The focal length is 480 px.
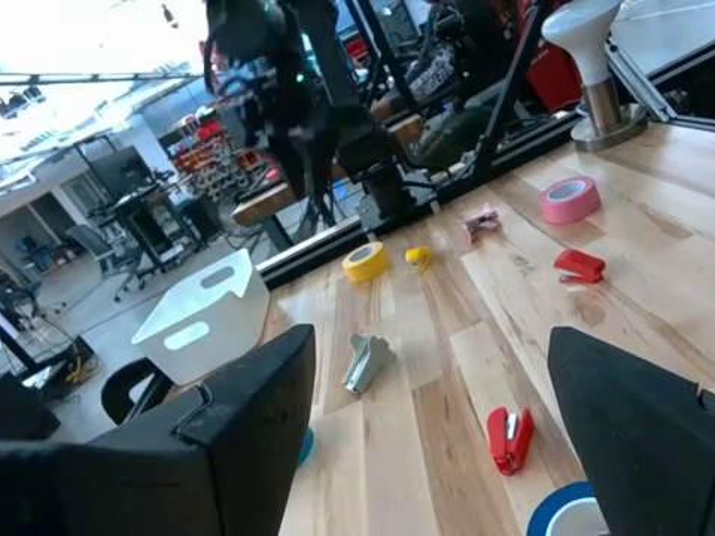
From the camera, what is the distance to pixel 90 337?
468.6 centimetres

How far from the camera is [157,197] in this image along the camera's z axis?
15.934 feet

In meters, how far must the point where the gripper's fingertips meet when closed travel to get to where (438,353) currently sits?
0.315

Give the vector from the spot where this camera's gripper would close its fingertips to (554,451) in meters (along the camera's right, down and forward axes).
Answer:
(0.096, 0.088, 0.163)

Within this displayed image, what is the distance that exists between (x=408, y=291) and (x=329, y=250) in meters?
0.259

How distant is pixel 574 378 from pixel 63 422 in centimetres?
394.9

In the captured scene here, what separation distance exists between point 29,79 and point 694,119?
17.305 ft

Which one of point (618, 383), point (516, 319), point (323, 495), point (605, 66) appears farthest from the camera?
point (605, 66)

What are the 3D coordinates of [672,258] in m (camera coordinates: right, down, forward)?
(0.250, -0.008, 0.361)

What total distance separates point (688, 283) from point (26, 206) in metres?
5.408

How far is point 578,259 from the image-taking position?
1.283 feet

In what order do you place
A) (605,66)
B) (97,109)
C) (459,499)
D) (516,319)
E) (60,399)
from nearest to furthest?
(459,499), (516,319), (605,66), (60,399), (97,109)

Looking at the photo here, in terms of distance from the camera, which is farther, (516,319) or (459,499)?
(516,319)

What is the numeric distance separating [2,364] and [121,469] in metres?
4.848

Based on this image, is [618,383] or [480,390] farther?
[480,390]

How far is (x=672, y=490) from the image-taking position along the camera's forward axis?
0.210 ft

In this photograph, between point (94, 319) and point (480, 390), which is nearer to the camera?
point (480, 390)

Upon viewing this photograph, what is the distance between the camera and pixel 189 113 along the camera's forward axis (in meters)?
4.737

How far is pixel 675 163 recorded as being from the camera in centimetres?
48.9

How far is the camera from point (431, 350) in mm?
424

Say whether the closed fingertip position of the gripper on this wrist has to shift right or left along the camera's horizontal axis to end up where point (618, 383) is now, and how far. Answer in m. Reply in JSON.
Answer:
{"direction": "right", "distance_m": 0.024}

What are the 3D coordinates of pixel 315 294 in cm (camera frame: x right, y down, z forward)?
(-5.8, 3.7, 68.8)

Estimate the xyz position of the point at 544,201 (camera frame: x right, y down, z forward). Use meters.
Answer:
(0.207, -0.073, 0.517)

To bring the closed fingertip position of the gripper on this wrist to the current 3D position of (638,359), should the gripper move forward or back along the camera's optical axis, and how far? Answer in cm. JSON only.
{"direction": "back", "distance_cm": 2.6}

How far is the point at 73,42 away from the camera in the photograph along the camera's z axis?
440.2cm

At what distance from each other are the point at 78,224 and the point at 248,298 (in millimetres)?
4865

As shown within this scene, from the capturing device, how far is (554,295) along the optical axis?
400 mm
